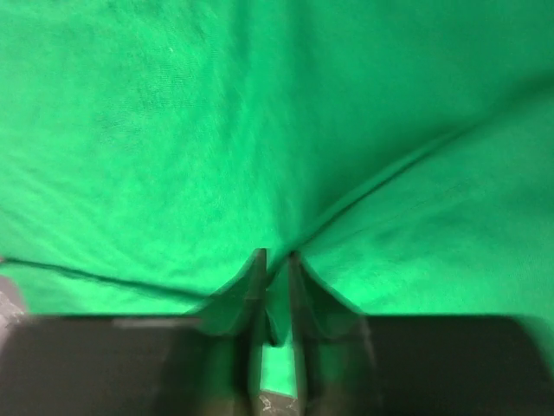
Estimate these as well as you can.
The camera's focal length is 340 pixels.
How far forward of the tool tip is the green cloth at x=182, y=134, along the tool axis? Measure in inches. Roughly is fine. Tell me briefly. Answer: Something like 2 inches.
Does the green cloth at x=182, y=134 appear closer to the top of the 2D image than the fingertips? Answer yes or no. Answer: Yes.
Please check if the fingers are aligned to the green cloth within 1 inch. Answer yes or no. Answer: no
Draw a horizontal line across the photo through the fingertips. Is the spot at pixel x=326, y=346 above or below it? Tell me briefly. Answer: The spot at pixel x=326, y=346 appears below the fingertips in the photo.
